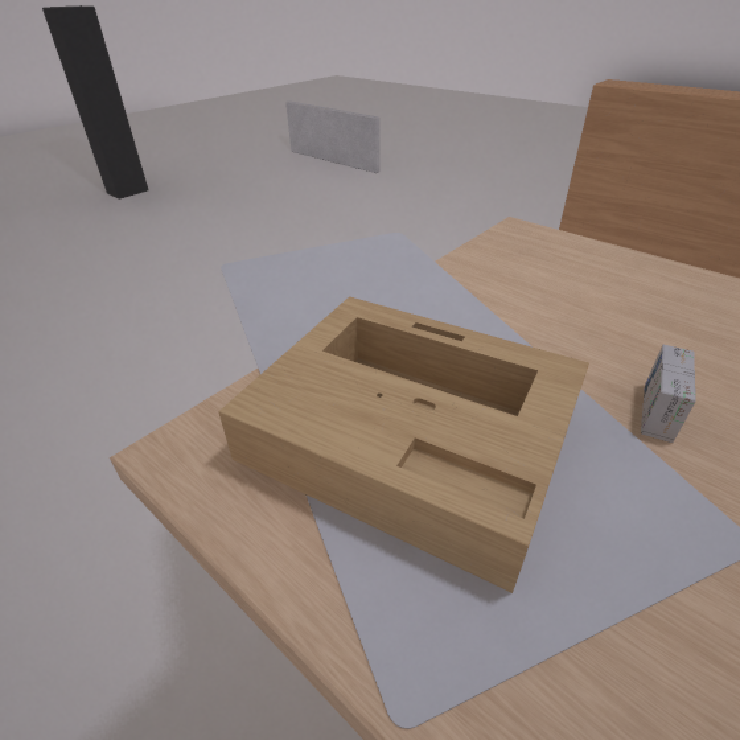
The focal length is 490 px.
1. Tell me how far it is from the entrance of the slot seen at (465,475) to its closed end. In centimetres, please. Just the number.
1
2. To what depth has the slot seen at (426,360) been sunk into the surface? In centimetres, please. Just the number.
4
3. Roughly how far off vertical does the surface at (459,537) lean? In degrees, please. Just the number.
0
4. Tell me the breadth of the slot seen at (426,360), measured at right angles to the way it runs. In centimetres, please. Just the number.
5
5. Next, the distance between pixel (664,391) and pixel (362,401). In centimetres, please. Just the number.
20
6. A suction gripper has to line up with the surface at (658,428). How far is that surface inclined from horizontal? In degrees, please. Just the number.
90
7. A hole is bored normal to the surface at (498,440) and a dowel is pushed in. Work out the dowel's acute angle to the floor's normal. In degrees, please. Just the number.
0
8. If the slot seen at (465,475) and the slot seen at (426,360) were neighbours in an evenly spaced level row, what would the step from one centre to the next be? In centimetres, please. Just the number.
10
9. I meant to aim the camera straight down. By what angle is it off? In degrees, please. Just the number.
51
